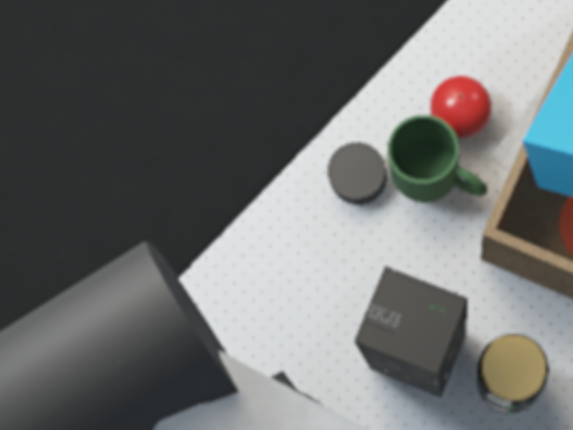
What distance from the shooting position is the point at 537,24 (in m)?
1.320

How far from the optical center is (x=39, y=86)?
7.529ft

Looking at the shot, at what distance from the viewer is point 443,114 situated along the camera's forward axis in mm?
1259

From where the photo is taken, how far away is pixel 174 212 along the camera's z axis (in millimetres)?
2212

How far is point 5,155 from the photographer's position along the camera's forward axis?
7.460 ft

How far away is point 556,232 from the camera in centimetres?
126.4
